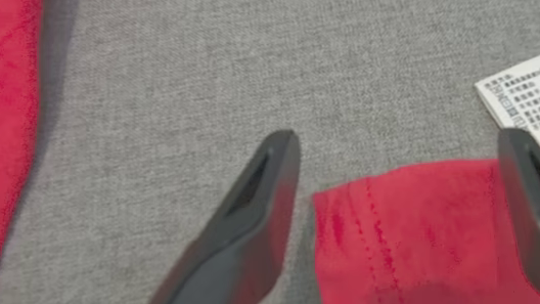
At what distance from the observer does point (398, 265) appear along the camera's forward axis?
12.7cm

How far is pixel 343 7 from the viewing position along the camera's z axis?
0.159 m

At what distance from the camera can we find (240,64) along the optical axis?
161mm

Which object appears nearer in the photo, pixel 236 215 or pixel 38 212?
pixel 236 215

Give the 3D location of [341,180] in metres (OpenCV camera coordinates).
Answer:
(0.019, 0.008, 0.140)

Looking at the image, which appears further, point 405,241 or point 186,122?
point 186,122

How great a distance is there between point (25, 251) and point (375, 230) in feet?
0.313

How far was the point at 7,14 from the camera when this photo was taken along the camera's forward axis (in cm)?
16.4

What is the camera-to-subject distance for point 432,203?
0.421ft

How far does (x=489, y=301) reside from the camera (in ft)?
0.391

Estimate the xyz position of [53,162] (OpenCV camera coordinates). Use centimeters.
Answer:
(-6.0, 0.2, 16.6)

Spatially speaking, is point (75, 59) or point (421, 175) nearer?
point (421, 175)

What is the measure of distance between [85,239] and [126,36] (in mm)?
64

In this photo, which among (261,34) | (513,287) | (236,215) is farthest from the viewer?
(261,34)

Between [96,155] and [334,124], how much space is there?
0.069 m

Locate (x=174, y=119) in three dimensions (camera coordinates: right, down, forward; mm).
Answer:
(-27, -10, 160)

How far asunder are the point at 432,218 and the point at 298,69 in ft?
0.201

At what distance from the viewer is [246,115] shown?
0.154m

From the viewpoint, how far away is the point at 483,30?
0.144 meters

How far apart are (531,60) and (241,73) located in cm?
8.8

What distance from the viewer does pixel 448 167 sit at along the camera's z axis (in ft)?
0.430

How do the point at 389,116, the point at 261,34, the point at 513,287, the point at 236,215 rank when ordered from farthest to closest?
the point at 261,34 → the point at 389,116 → the point at 513,287 → the point at 236,215

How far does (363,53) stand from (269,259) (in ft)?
0.267
